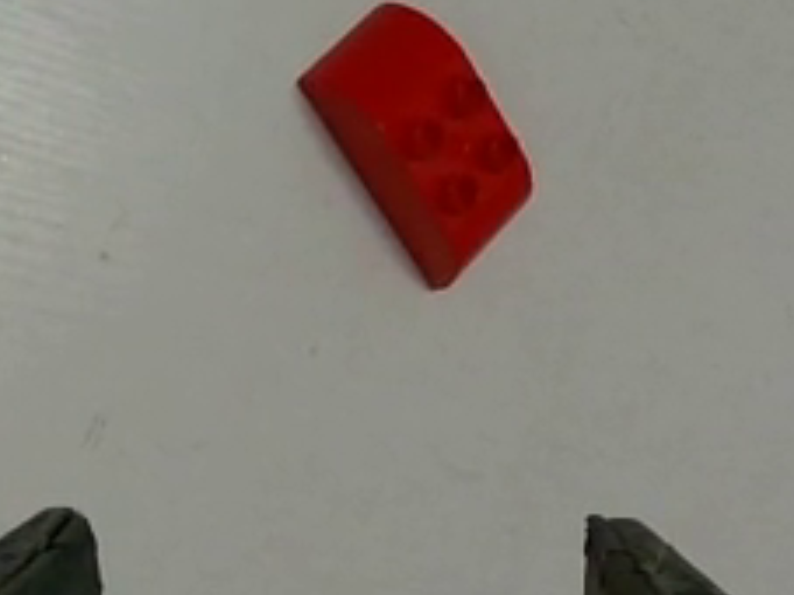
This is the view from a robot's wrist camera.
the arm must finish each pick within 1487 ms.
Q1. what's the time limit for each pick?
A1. each pick has to be done within 1487 ms.

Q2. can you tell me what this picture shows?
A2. a red toy brick with four studs lies on a plain light grey surface, with two dark gripper tips poking in at the bottom corners.

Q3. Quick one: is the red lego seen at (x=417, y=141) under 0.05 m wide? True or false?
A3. true

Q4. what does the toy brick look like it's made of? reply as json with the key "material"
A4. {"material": "plastic"}

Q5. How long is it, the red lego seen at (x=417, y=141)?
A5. 0.059 m

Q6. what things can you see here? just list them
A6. a toy brick, two gripper fingertips, a pale surface

